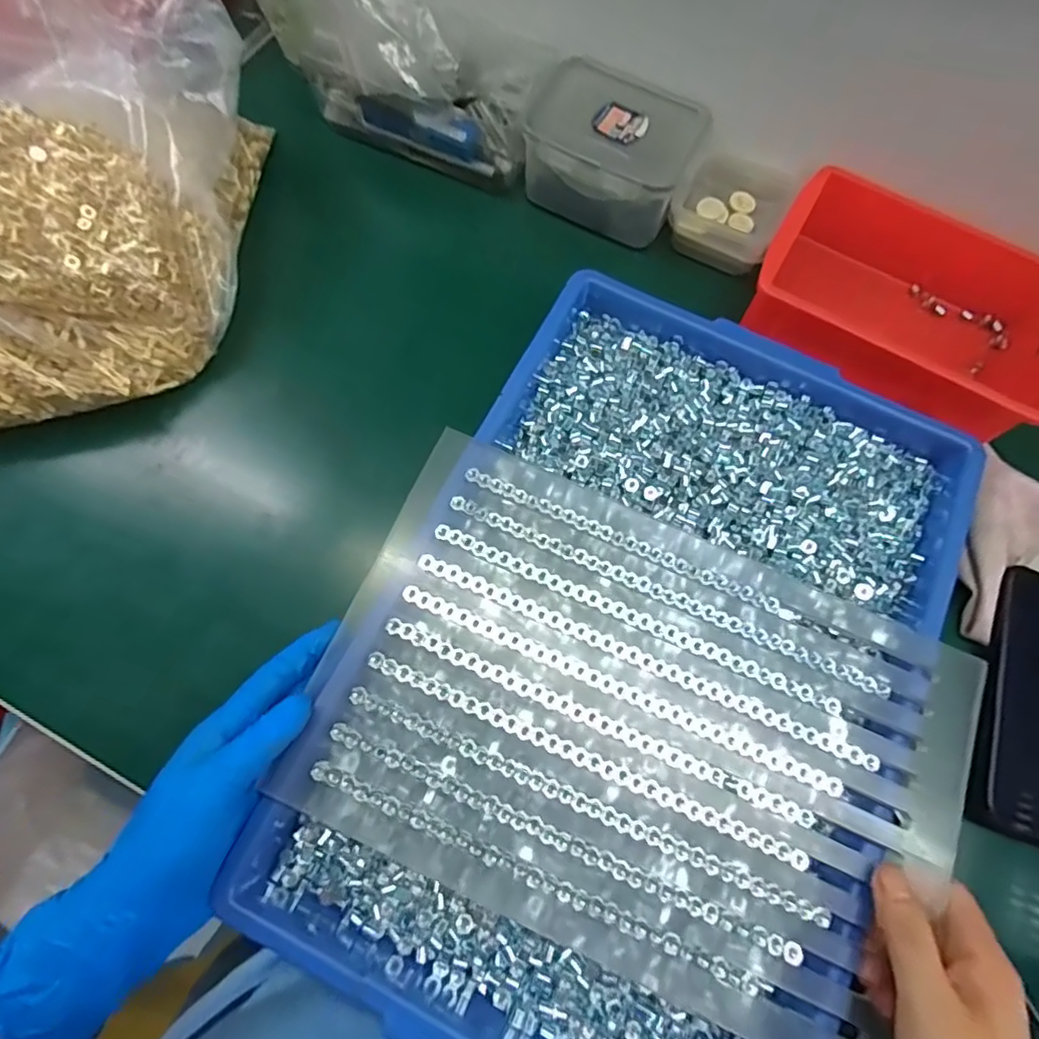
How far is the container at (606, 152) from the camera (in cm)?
46.0
